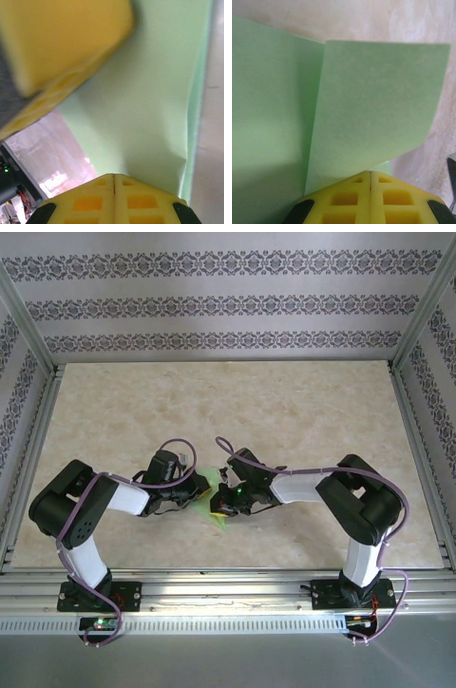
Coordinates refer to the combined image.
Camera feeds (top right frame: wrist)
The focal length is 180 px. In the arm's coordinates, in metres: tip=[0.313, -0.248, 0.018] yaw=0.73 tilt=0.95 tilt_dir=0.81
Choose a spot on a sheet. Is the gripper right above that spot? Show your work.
Sheet: at (265, 117)
Going straight down, the gripper lands at: (362, 176)
Error right in the picture ≈ -0.040 m
Error up in the picture ≈ 0.048 m
Picture right, in the arm's axes = (cos(yaw), sin(yaw)) = (cos(0.73), sin(0.73)) = (0.745, 0.667)
Picture up, in the arm's axes = (-sin(yaw), cos(yaw)) = (-0.667, 0.745)
Move = error right × picture right + error up × picture up = -0.040 × (0.745, 0.667) + 0.048 × (-0.667, 0.745) = (-0.062, 0.009) m
Goal = tip + move = (0.313, -0.248) + (-0.062, 0.009) = (0.251, -0.239) m
Length of the move = √((-0.062)² + 0.009²) = 0.063 m
Lined up (within 0.02 m)? 0.063 ≥ 0.02, so no
